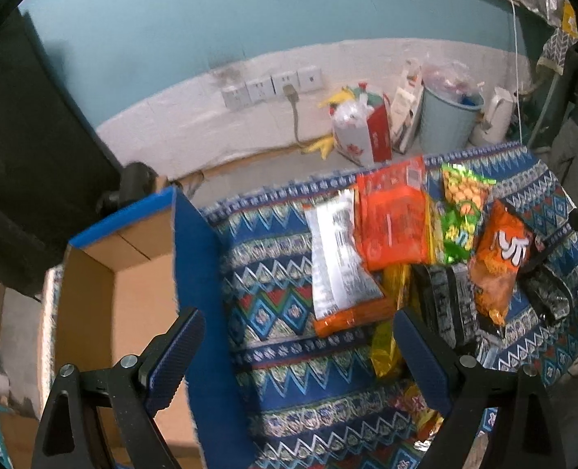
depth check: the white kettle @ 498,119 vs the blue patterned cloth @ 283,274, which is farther The white kettle lies farther out.
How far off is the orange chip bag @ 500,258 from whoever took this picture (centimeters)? The orange chip bag @ 500,258 sits about 20.4 cm away.
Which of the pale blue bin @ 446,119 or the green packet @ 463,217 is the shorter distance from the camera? The green packet is nearer.
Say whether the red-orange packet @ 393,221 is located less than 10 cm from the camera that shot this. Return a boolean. False
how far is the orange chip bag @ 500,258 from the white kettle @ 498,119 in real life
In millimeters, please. Roughly 994 mm.
